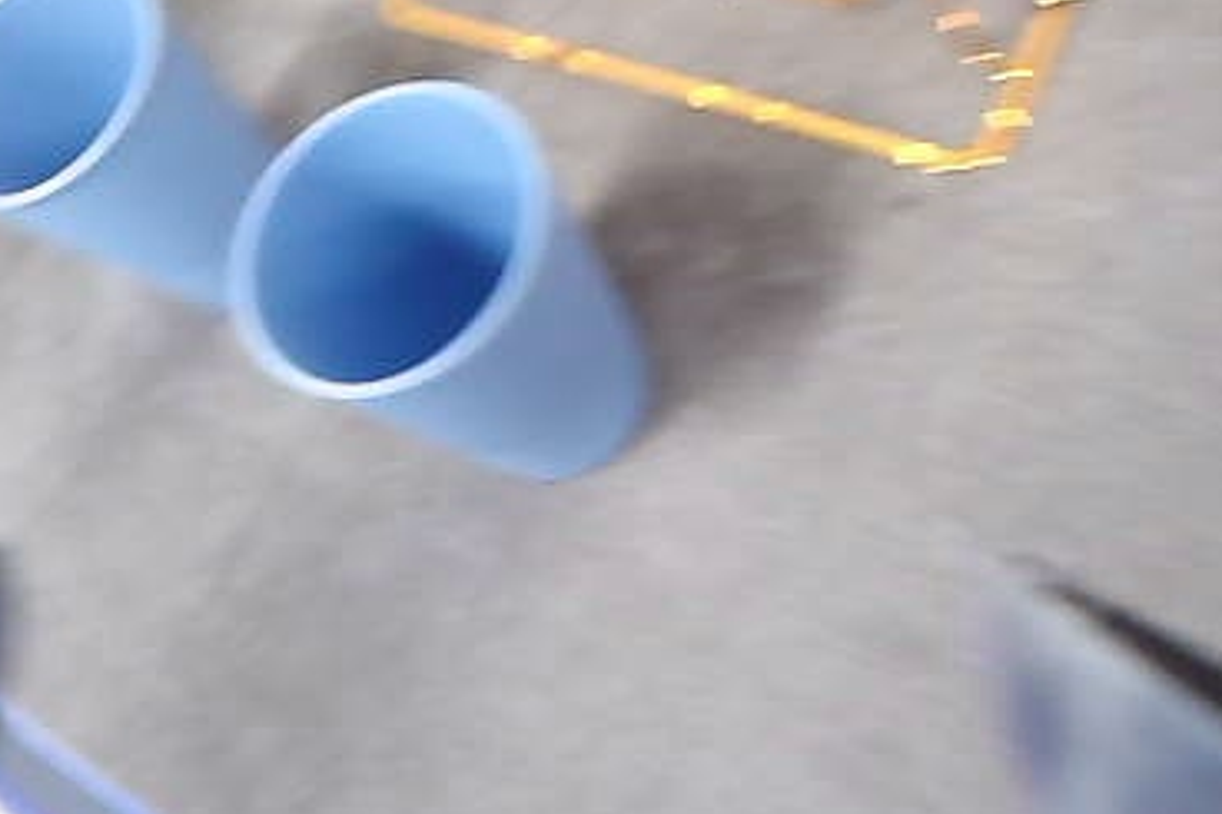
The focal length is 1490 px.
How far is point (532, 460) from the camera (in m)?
0.404
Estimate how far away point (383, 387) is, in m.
0.338
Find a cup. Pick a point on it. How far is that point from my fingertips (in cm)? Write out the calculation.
Where the fingertips would meet: at (526, 586), depth ≈ 13.4 cm
Cup: at (416, 277), depth ≈ 41.9 cm
Ahead = object depth - fingertip depth = 41.9 - 13.4 = 28.5 cm
Right of the fingertips ≈ -3.1 cm
Down from the fingertips ≈ -3.2 cm
Distance = sqrt(ahead^2 + right^2 + down^2) = sqrt(28.5^2 + (-3.1)^2 + (-3.2)^2) = 28.8 cm
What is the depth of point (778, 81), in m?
0.450
